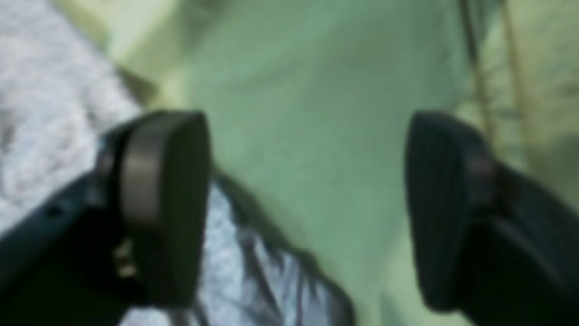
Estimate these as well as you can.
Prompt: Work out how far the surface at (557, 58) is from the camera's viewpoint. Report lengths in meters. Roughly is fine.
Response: 0.18 meters

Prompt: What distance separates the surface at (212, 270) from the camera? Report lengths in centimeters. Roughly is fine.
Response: 20 centimeters

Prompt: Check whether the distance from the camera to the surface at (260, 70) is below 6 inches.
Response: no

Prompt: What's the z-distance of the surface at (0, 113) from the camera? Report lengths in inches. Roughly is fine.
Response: 10 inches

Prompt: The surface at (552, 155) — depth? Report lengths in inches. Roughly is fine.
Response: 7 inches

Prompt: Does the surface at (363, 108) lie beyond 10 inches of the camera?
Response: no

